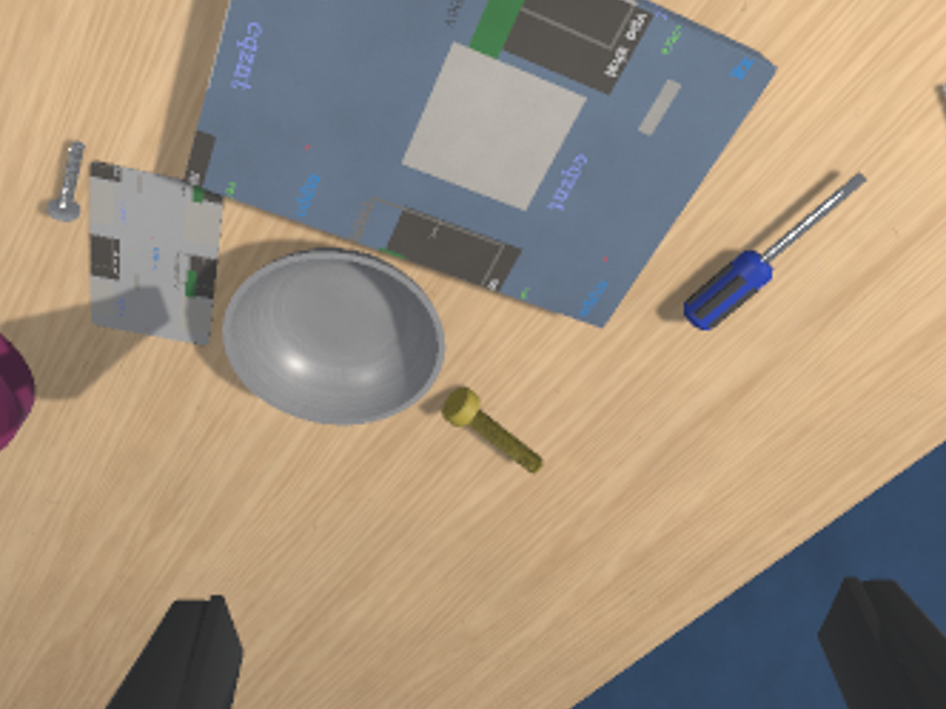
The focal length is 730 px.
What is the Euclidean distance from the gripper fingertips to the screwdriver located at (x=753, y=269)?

225 mm.

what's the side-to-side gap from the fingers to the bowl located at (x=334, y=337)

64 mm to the left.

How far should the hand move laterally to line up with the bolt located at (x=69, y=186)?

163 mm to the left.

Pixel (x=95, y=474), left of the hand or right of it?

Left.

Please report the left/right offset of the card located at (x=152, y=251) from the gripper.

140 mm to the left.

